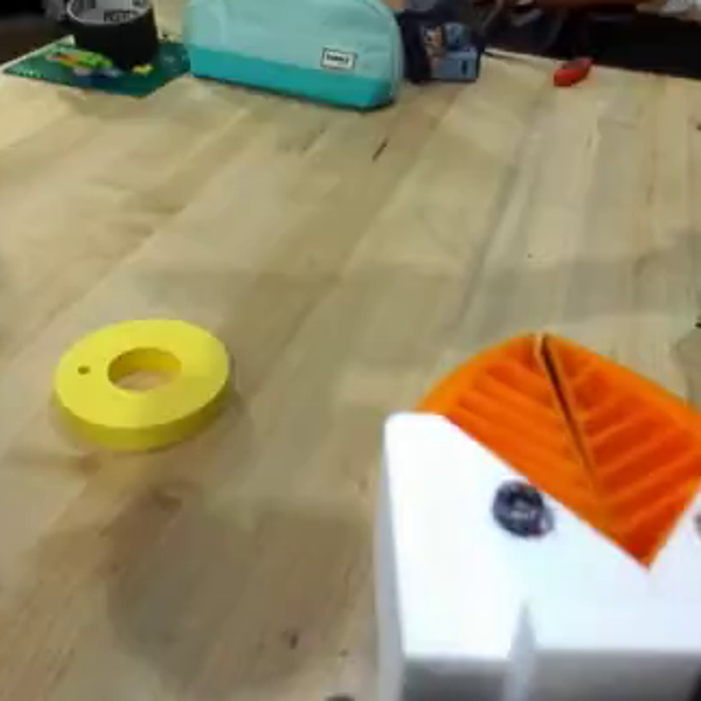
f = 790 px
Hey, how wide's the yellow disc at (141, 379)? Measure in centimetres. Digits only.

9

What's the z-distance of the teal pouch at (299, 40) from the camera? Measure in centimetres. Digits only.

76

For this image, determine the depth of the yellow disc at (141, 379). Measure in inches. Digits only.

17

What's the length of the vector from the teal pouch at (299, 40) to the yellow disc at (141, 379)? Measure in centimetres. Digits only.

46

